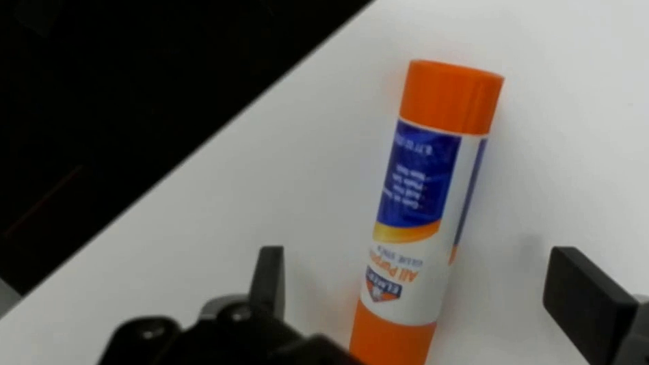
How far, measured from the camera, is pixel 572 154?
0.520ft

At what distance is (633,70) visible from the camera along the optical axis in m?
0.15

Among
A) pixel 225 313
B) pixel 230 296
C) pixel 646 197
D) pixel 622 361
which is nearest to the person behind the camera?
pixel 622 361

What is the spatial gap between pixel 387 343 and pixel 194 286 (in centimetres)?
7.1

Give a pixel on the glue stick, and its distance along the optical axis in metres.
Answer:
[419,186], 0.136 metres

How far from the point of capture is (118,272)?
176 millimetres

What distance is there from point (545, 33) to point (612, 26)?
0.062 ft

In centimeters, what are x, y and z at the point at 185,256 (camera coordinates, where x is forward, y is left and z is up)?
(17.4, 4.8, -2.6)

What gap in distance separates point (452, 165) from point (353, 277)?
60 mm

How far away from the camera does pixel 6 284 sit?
111.6 cm

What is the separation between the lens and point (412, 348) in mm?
152

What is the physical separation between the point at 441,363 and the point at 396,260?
61mm

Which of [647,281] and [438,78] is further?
[647,281]

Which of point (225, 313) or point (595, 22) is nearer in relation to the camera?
point (225, 313)

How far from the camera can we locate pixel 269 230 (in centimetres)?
17.0

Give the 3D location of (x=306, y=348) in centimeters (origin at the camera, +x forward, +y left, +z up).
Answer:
(9.3, 0.3, -3.2)

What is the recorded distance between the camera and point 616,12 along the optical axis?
0.484ft

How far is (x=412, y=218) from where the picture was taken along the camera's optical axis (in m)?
0.14
